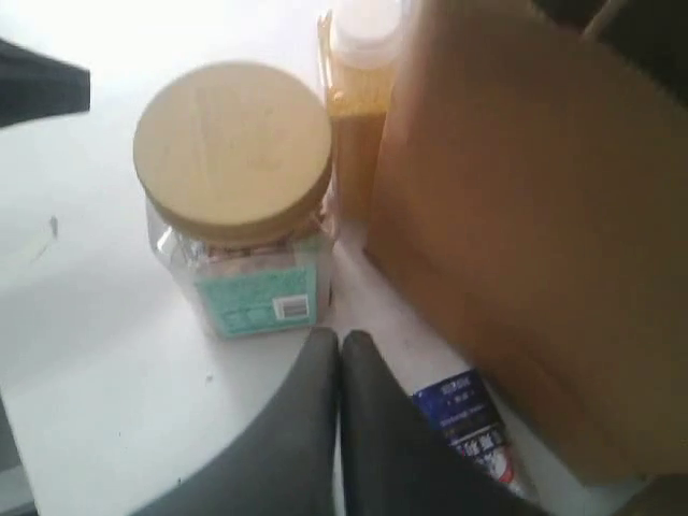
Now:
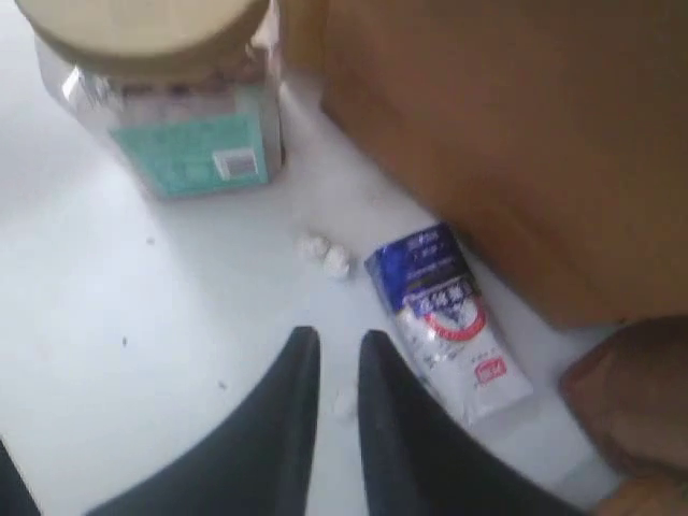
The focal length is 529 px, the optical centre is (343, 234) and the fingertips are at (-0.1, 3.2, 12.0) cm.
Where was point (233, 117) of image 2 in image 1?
[295, 270]
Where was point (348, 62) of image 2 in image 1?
[394, 222]
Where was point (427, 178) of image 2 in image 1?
[458, 326]
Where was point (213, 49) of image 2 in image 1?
[285, 218]
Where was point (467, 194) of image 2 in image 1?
[494, 344]
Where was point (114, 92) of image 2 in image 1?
[204, 252]
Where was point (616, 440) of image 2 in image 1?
out of view
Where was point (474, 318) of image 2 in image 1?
[503, 470]
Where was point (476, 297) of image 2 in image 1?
[506, 447]
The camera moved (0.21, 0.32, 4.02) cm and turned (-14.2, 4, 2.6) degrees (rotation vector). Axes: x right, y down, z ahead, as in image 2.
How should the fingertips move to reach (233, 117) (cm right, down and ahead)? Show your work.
In image 1: (295, 270)
Lens distortion: small, but the point shifts too little to triangulate reliably
Estimated depth ≈ 23.6 cm
Right of the camera = (x − centre x) × depth / focal length = (233 − 343) × 23.6 / 529 = -4.9 cm
Down from the camera = (y − centre y) × depth / focal length = (117 − 234) × 23.6 / 529 = -5.2 cm
From the fingertips = (right, down, depth) − fingertips = (-4.9, -5.2, 23.6) − (-0.1, 3.2, 12.0) = (-4.8, -8.4, 11.6) cm
Would closing now pinch that exact spot? no
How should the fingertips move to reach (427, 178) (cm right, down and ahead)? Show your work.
In image 1: (458, 326)
Lens distortion: small, but the point shifts too little to triangulate reliably
Estimated depth ≈ 30.1 cm
Right of the camera = (x − centre x) × depth / focal length = (427 − 343) × 30.1 / 529 = 4.8 cm
Down from the camera = (y − centre y) × depth / focal length = (178 − 234) × 30.1 / 529 = -3.2 cm
From the fingertips = (right, down, depth) − fingertips = (4.8, -3.2, 30.1) − (-0.1, 3.2, 12.0) = (4.9, -6.4, 18.1) cm
Would closing now pinch that exact spot? no
